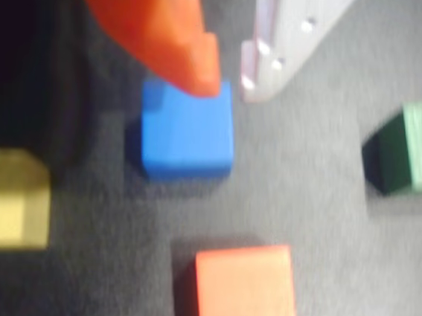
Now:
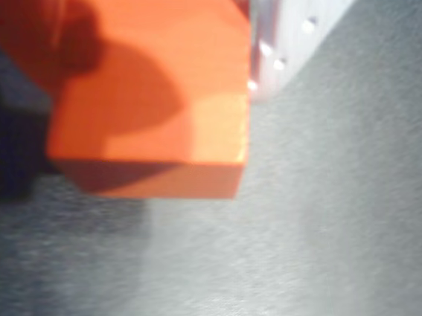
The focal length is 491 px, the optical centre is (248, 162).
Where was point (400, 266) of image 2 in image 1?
out of view
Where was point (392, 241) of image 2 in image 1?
out of view
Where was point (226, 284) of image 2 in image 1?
out of view
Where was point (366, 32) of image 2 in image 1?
out of view
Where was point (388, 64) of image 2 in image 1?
out of view
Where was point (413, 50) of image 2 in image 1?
out of view
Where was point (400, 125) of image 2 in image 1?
out of view
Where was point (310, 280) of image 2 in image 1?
out of view
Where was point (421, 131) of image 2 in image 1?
out of view
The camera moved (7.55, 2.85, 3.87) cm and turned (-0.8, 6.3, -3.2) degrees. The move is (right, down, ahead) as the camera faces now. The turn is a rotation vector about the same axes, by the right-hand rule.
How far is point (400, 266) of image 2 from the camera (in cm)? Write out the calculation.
Same point in image 1: out of view, so can't triangulate
Depth by eye: about 16.4 cm
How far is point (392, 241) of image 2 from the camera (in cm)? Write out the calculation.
Same point in image 1: out of view, so can't triangulate
Depth by eye: about 16.7 cm
